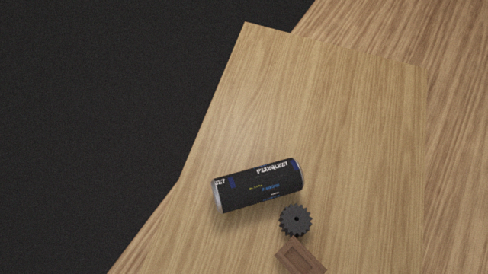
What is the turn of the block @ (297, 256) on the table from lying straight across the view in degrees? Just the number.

46

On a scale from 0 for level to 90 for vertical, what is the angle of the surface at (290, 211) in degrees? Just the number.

0

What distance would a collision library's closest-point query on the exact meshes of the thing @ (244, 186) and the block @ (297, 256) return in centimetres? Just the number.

6

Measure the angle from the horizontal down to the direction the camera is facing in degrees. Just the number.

62

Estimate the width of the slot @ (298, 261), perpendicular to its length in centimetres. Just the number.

2

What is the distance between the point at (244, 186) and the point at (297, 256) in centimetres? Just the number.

12

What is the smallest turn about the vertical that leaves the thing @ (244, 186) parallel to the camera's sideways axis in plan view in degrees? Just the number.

18

